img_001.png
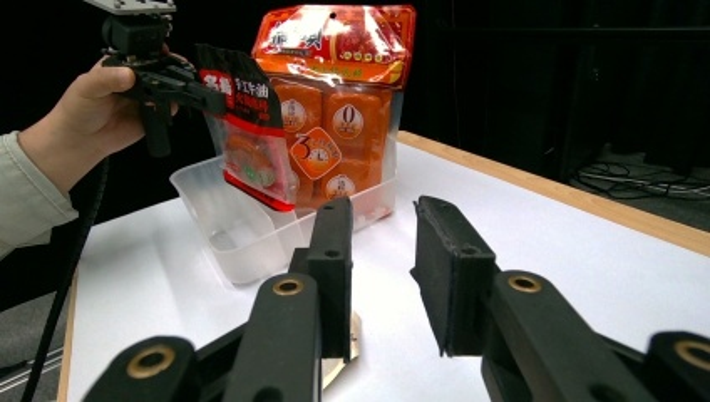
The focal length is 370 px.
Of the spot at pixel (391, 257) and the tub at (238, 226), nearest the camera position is the spot at pixel (391, 257).
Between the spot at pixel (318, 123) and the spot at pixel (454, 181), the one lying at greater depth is the spot at pixel (454, 181).
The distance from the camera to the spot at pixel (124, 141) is 42.0 centimetres.
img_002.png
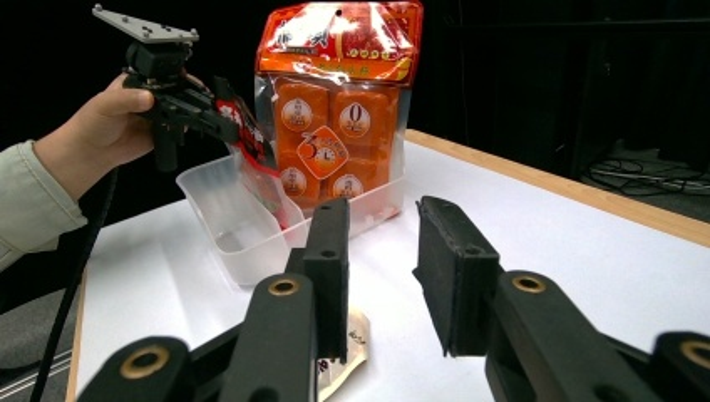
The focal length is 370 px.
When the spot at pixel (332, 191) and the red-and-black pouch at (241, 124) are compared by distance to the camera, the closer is the red-and-black pouch at (241, 124).
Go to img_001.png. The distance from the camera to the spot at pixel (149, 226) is 49.5 centimetres.
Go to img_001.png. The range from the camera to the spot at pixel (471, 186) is 48.7 centimetres.
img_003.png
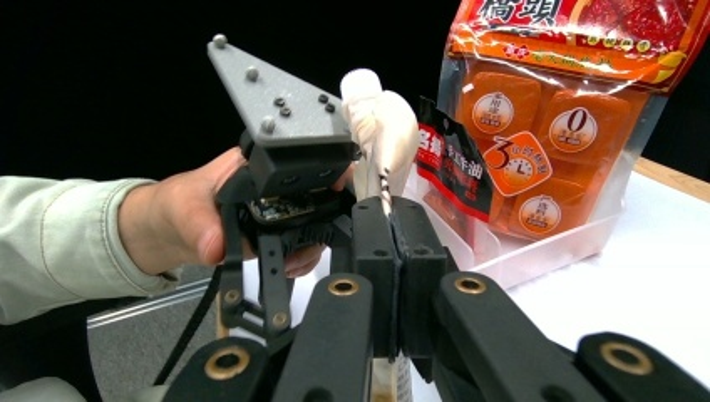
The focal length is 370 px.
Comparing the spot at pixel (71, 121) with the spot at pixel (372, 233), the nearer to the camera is the spot at pixel (372, 233).
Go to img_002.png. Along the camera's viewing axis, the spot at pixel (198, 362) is 6.1 centimetres out.
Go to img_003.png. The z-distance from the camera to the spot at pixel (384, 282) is 8.0 centimetres.
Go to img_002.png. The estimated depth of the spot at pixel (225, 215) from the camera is 45.1 centimetres.
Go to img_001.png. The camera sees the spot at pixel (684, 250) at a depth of 33.7 centimetres.
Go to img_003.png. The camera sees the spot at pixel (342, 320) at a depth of 6.0 centimetres.
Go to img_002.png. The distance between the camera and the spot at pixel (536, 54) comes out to 143.5 centimetres.
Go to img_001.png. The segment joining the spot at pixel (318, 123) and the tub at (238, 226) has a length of 17.0 centimetres.
